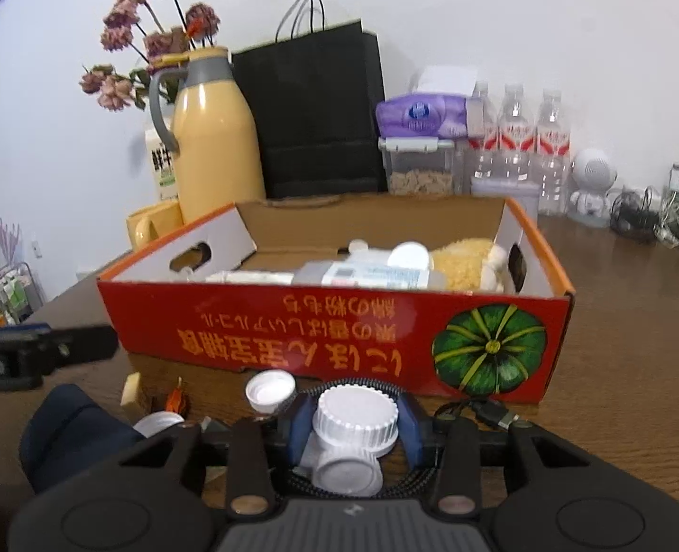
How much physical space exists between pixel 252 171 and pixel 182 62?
219mm

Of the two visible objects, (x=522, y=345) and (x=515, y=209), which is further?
(x=515, y=209)

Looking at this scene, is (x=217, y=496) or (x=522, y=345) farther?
(x=522, y=345)

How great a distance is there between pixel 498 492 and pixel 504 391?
6.4 centimetres

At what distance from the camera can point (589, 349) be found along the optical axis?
0.682 feet

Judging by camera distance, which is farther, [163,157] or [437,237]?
[163,157]

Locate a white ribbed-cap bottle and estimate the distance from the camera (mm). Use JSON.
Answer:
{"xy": [356, 419], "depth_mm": 120}

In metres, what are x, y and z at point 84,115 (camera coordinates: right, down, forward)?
(-0.809, -0.538, 0.818)

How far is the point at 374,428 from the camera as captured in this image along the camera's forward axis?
0.12m

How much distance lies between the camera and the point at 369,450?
116mm

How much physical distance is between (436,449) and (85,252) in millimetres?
1385

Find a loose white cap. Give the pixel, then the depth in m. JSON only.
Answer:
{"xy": [270, 390], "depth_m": 0.198}

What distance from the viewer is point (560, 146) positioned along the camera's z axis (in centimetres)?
46.5

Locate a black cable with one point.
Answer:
(487, 413)

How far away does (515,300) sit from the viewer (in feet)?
0.48

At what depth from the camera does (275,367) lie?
0.21 m

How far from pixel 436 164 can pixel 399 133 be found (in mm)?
72

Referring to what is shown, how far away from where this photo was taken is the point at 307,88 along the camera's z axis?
51.8 cm

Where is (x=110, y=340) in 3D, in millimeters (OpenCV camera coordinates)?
(-122, 30, 155)

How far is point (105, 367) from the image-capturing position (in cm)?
25.4
